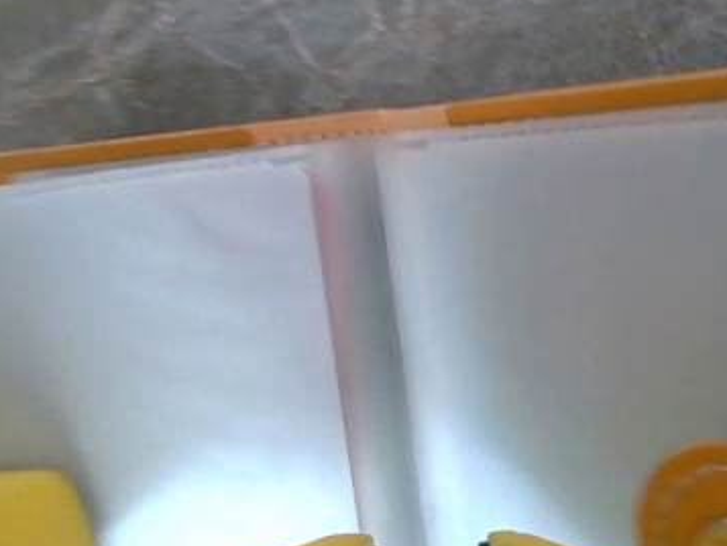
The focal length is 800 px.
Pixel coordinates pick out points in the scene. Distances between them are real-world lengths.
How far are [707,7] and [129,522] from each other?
10.8 cm

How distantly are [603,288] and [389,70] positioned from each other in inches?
1.96

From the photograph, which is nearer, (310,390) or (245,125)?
(310,390)

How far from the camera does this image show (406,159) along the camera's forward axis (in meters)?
0.100

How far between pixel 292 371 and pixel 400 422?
0.055 ft

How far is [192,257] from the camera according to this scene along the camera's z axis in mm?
107

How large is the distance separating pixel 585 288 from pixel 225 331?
4.8 centimetres

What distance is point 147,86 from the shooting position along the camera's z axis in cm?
13.8

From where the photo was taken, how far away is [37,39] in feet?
0.477

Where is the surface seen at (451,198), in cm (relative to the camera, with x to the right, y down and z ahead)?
(1.1, -0.9, 9.8)

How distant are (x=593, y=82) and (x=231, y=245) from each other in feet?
0.179

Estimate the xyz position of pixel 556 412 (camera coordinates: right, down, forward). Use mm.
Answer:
(24, 18, 99)

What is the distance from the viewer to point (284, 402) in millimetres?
112

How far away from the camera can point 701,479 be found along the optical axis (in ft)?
0.258

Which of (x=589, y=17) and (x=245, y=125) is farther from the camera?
(x=245, y=125)

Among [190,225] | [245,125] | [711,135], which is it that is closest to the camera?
[711,135]

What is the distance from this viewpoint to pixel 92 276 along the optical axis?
110mm

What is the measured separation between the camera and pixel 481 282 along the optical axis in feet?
0.326

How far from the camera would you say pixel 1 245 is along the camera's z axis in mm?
112

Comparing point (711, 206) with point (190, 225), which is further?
point (190, 225)

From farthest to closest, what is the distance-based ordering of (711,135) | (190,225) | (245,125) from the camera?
(245,125) > (190,225) > (711,135)

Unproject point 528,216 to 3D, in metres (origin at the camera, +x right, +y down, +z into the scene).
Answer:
(0.020, -0.007, 0.094)

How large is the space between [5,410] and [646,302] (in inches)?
3.48
